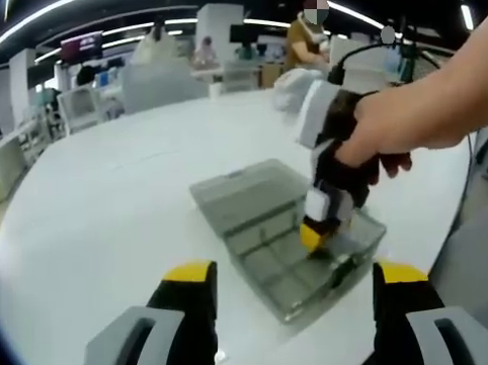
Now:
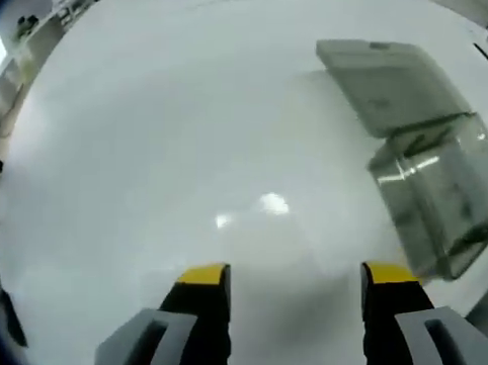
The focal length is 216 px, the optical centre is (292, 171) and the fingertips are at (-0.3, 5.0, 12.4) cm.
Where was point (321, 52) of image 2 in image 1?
[193, 193]
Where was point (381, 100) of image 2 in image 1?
[231, 214]
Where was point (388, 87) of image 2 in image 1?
[242, 203]
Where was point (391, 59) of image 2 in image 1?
[246, 181]
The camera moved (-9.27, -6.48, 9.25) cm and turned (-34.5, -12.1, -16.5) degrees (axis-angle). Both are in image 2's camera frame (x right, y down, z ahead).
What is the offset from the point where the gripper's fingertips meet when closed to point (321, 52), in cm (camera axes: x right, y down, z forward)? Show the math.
Same point in image 1: (193, 193)
Lens distortion: too large to triangulate
Depth ~ 18.2 cm
Right of the camera ~ 2.8 cm
Down from the camera ~ -11.4 cm
Offset = (right, down, depth) - fingertips = (2.8, -11.4, 18.2) - (-0.3, 5.0, 12.4) = (3.1, -16.4, 5.8) cm
Is that point where the fingertips would close? no
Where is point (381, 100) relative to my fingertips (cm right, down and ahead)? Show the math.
Same point in image 1: (231, 214)
Lens distortion: too large to triangulate
Depth ~ 17.6 cm
Right of the camera ~ 8.0 cm
Down from the camera ~ -6.4 cm
Offset = (right, down, depth) - fingertips = (8.0, -6.4, 17.6) - (-0.3, 5.0, 12.4) = (8.3, -11.4, 5.2) cm
Is that point where the fingertips would close? no
